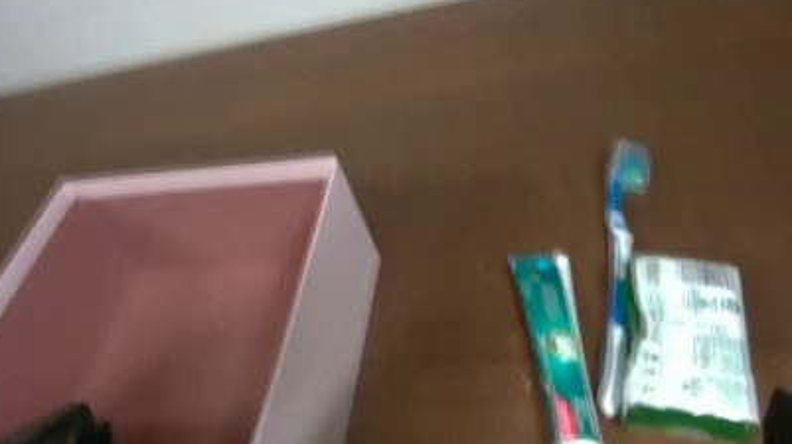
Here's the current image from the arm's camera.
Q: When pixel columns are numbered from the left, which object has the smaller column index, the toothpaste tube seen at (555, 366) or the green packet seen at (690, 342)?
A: The toothpaste tube.
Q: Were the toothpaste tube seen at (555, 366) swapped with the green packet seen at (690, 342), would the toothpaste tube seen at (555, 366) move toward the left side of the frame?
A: No.
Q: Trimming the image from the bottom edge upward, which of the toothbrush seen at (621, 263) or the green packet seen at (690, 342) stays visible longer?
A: The toothbrush.
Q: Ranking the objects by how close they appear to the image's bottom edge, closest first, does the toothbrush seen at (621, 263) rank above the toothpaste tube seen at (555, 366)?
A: No.
